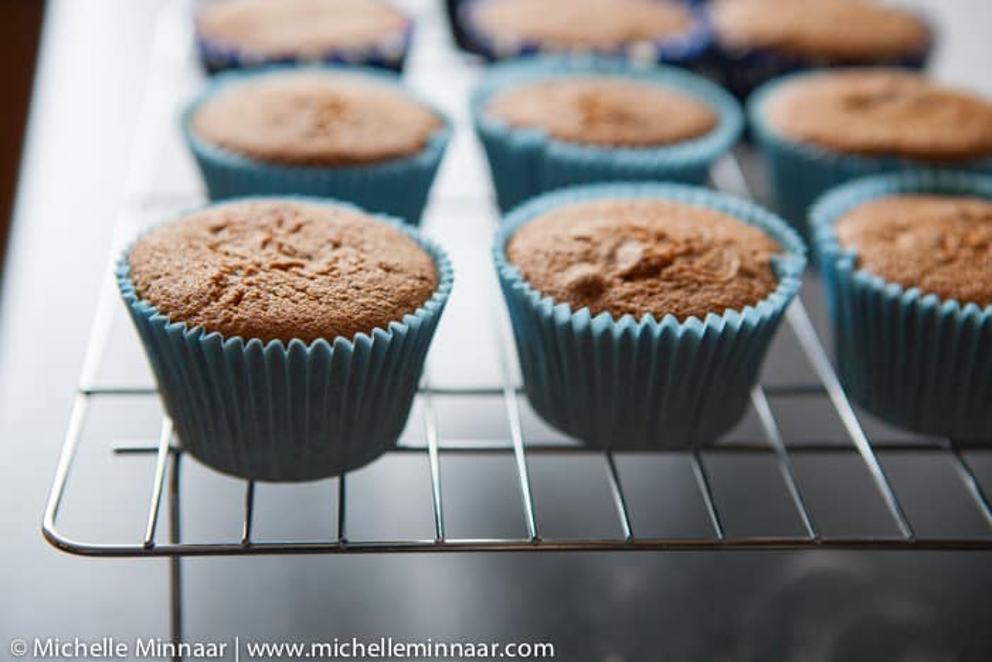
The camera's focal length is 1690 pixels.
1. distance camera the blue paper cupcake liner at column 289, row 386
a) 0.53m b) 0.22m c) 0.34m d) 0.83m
c
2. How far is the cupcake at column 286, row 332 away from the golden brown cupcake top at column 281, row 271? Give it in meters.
0.02m.
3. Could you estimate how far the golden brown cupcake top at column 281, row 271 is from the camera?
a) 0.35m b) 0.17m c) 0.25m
a
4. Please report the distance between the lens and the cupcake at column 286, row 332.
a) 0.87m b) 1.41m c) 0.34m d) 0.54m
c
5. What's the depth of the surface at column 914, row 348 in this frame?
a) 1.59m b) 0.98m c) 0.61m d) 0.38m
d
